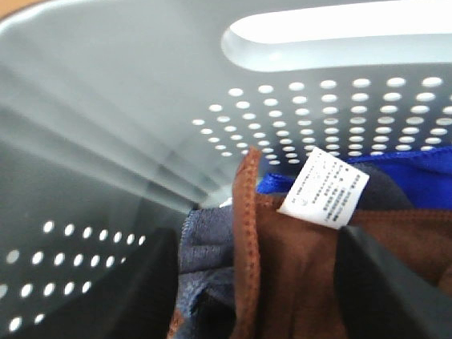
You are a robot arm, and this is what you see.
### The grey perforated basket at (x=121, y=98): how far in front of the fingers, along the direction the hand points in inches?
1.0 inches.

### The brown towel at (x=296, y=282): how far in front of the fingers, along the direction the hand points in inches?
0.6 inches.

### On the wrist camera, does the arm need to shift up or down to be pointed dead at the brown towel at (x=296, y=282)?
Down.

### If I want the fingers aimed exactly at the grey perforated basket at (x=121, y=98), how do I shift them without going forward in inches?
1.7 inches left, 1.7 inches up.

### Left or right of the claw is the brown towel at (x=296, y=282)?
Right.

